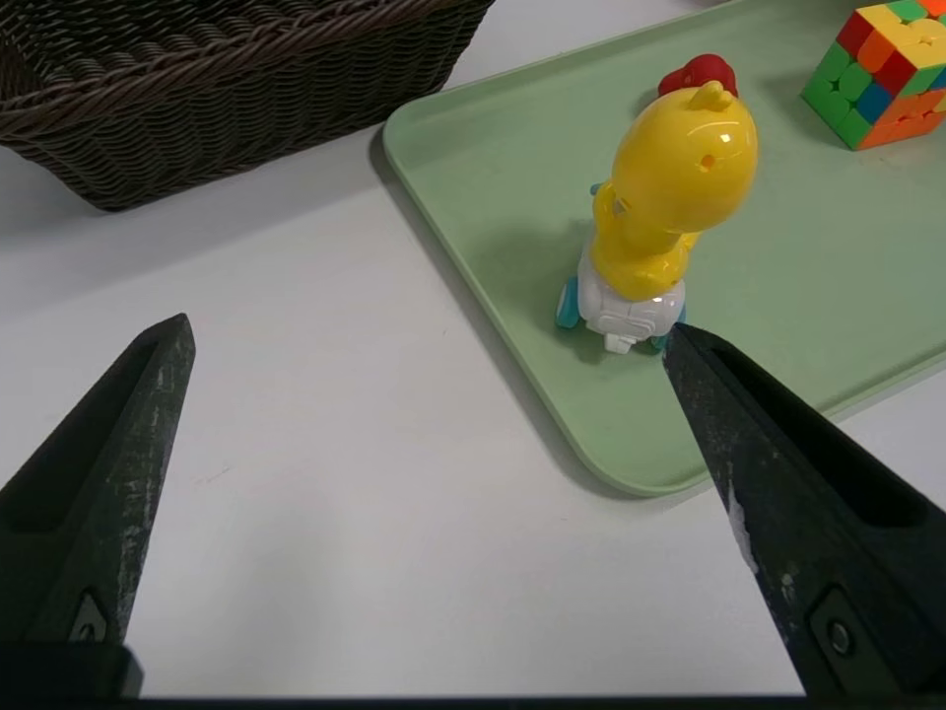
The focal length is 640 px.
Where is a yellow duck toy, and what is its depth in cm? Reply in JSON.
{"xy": [683, 171], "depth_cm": 22.7}
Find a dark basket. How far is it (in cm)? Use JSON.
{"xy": [149, 95], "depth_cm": 27.3}
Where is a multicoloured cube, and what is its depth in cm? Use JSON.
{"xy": [907, 62], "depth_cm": 33.1}
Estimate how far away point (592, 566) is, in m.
0.26
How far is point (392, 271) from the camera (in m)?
0.34
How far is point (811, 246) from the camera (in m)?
0.34
